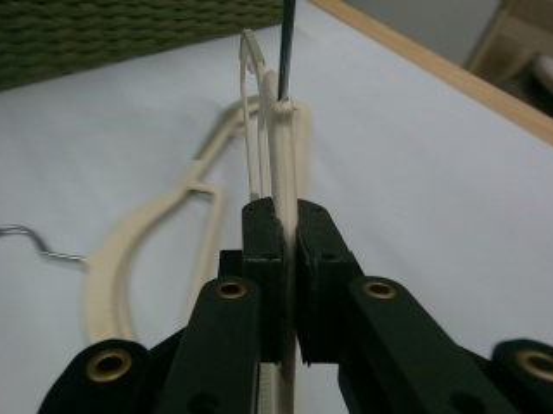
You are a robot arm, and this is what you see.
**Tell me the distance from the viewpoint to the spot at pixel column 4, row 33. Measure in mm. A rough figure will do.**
297 millimetres

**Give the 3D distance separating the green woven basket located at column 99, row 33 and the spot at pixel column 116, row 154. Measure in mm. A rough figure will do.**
141 millimetres

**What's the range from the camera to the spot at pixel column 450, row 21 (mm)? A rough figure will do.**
1370 millimetres

